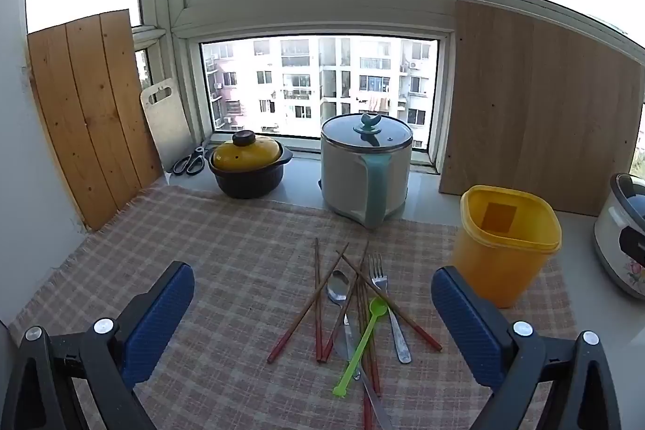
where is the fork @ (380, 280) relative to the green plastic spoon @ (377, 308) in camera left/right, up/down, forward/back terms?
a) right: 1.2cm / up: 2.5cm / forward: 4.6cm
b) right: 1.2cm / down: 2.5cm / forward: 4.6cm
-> a) right: 1.2cm / up: 2.5cm / forward: 4.6cm
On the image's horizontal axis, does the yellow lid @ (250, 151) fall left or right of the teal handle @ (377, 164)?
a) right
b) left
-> b) left
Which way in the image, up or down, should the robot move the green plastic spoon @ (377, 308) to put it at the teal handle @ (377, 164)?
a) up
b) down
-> a) up
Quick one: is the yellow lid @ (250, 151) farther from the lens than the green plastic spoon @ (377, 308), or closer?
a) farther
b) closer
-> a) farther
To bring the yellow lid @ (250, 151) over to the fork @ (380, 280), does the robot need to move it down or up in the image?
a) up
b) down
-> b) down
